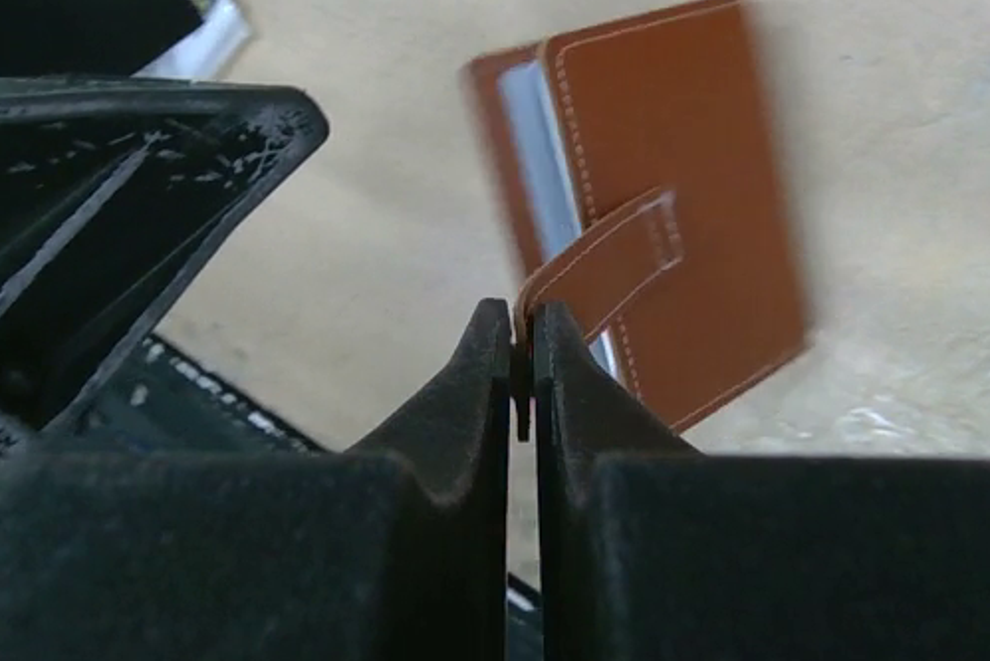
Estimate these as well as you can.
**Question:** The card holder seen at (679, 266) width?
A) 3.0 centimetres B) 4.9 centimetres C) 7.9 centimetres
**Answer:** C) 7.9 centimetres

